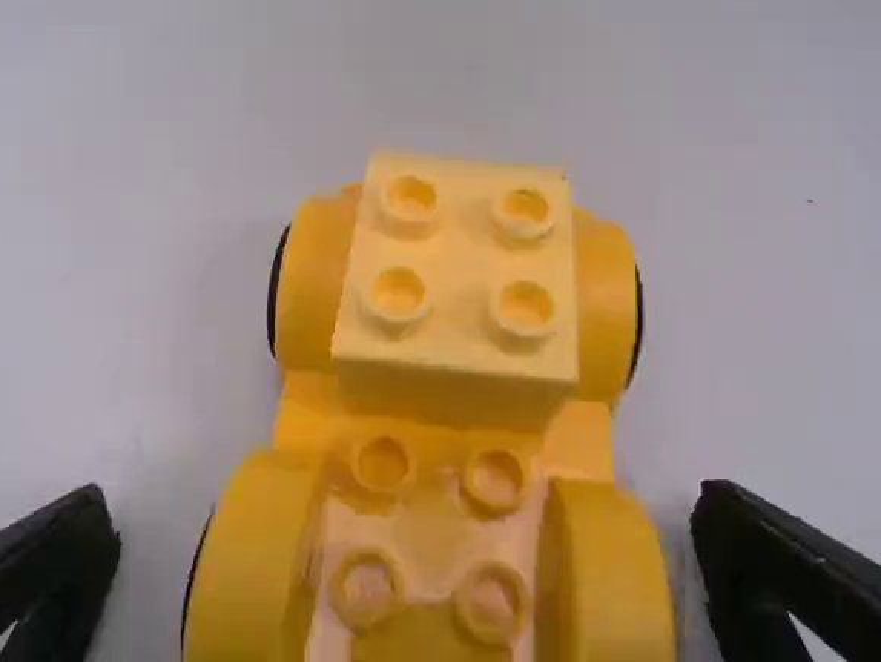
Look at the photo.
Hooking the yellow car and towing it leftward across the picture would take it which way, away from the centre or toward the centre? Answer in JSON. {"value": "away from the centre"}
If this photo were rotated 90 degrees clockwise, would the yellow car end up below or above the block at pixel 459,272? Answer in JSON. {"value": "above"}
